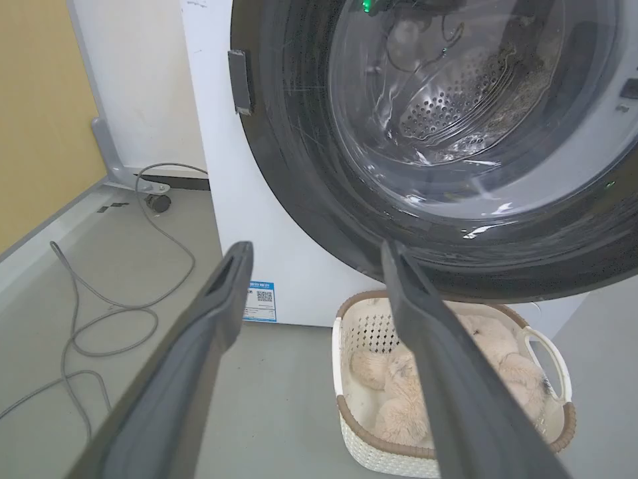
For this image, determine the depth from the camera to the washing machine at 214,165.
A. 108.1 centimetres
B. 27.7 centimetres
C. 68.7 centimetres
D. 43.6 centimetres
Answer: D
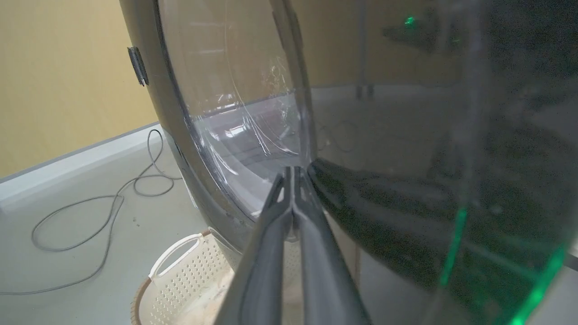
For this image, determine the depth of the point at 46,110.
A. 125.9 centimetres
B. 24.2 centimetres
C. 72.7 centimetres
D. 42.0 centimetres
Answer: C
